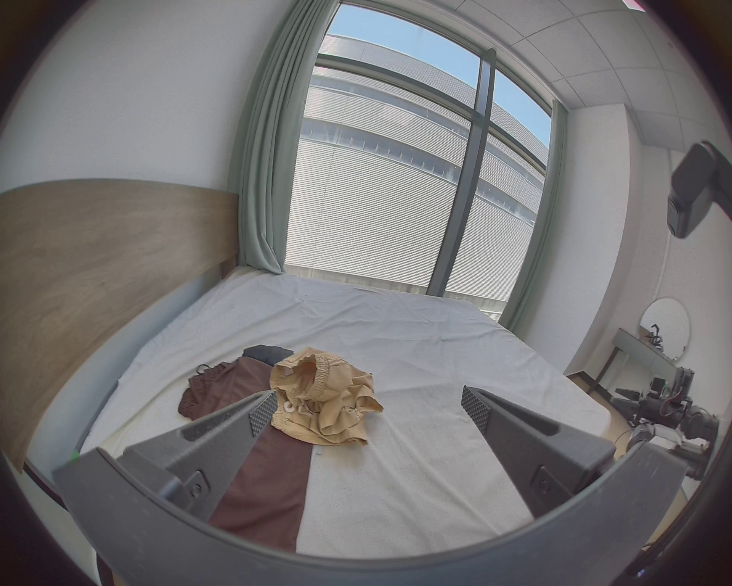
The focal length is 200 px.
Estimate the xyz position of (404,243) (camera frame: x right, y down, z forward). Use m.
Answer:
(0.316, -0.408, 1.565)

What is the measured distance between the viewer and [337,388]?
389mm

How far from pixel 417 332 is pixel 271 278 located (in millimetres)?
904

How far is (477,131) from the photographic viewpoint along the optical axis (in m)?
1.247

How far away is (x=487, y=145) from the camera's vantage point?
4.337ft

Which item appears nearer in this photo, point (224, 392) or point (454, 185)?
point (224, 392)

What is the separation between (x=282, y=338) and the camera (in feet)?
2.154

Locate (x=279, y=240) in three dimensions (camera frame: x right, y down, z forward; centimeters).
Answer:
(-56.6, -34.8, 120.6)

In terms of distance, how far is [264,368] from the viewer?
455mm

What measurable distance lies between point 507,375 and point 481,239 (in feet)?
4.179

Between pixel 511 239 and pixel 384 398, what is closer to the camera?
pixel 384 398

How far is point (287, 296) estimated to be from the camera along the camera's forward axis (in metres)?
0.970

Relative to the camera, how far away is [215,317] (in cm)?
63.7

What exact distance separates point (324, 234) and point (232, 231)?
2.030ft

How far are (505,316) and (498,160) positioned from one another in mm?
1570

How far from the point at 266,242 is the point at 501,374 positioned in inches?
57.53

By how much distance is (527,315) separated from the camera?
1.743 m

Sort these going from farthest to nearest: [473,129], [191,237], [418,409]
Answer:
[473,129], [191,237], [418,409]

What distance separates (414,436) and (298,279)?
1.107 meters

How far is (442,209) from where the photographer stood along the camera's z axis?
153.5cm

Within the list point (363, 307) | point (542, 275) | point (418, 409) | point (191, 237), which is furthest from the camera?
point (542, 275)

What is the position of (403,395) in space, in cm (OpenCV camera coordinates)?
(11.3, 31.0, 55.2)

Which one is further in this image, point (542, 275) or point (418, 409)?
point (542, 275)
